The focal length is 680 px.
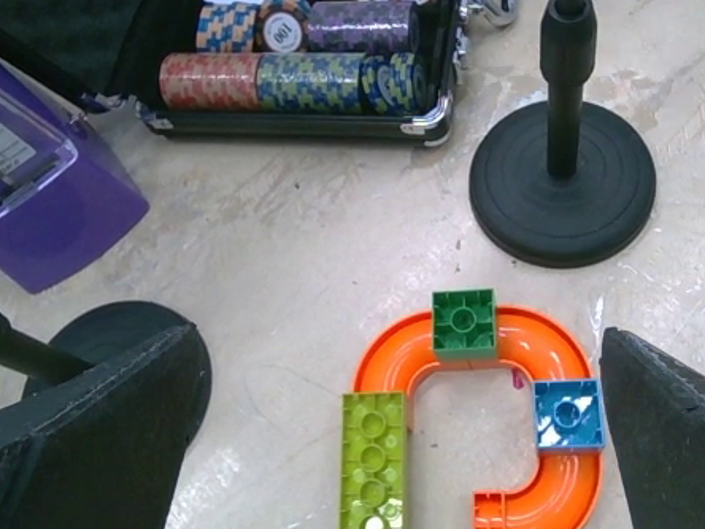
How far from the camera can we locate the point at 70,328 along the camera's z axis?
42.9 centimetres

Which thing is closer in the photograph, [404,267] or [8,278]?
[404,267]

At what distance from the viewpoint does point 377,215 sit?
42.3 centimetres

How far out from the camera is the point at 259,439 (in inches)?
15.18

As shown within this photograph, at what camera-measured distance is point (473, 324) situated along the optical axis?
1.117ft

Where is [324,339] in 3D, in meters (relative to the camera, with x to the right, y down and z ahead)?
(-0.014, 0.042, 0.399)

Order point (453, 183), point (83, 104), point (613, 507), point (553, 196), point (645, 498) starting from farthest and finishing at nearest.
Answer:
1. point (83, 104)
2. point (453, 183)
3. point (553, 196)
4. point (613, 507)
5. point (645, 498)

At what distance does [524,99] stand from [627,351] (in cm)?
33.7

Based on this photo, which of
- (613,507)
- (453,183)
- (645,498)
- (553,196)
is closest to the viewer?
(645,498)

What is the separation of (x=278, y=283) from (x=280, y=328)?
2.8 centimetres

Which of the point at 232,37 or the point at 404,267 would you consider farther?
the point at 232,37

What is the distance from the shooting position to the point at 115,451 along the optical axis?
113 mm

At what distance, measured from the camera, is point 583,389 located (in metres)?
0.319

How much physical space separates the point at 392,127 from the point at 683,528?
13.17 inches

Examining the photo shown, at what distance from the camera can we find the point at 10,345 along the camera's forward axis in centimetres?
32.4

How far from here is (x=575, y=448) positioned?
30.8 centimetres

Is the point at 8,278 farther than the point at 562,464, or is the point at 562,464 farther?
the point at 8,278

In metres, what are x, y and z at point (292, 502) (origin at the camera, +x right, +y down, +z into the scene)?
(-0.029, 0.123, 0.367)

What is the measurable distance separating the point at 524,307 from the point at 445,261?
59mm

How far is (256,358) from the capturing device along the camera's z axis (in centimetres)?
40.5

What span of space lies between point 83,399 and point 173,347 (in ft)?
0.103

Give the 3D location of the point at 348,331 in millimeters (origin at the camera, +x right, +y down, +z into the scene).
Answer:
(-1, 38, 397)

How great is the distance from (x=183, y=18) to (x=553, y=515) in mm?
400
